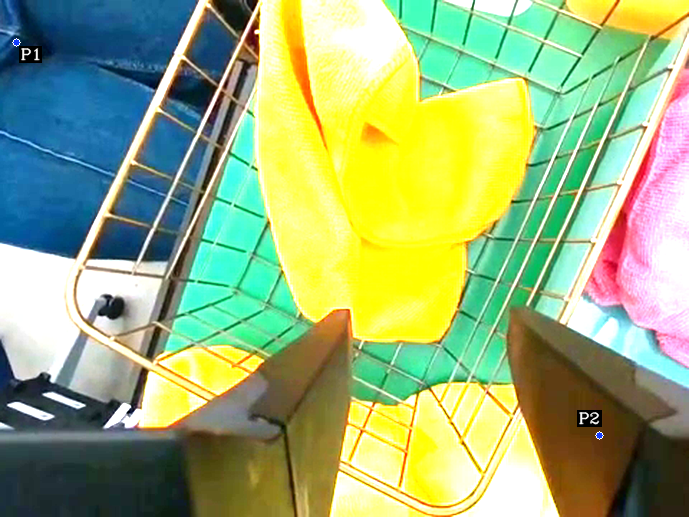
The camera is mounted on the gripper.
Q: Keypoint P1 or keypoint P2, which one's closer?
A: Keypoint P2.
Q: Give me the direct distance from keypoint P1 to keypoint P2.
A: 60.1 cm.
